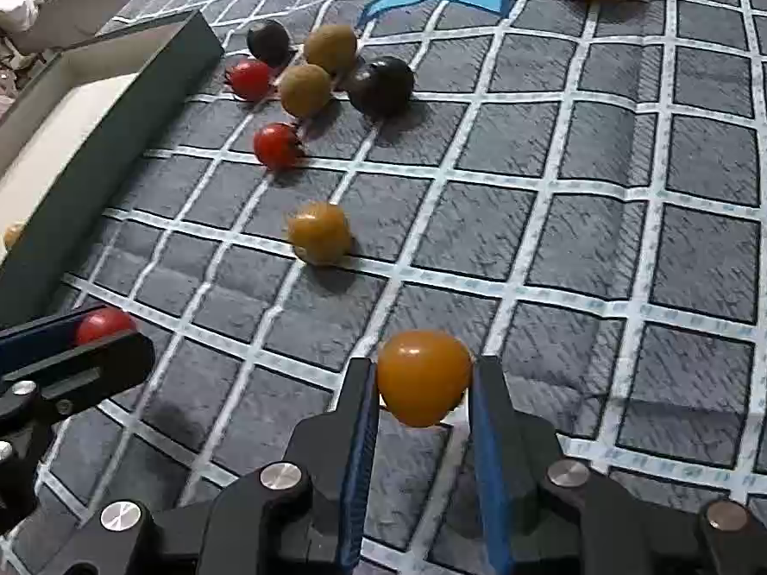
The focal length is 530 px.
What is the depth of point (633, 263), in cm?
15.2
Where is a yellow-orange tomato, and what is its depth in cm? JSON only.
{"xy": [425, 375], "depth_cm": 11.3}
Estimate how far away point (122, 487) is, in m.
0.156
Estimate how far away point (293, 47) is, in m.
0.291
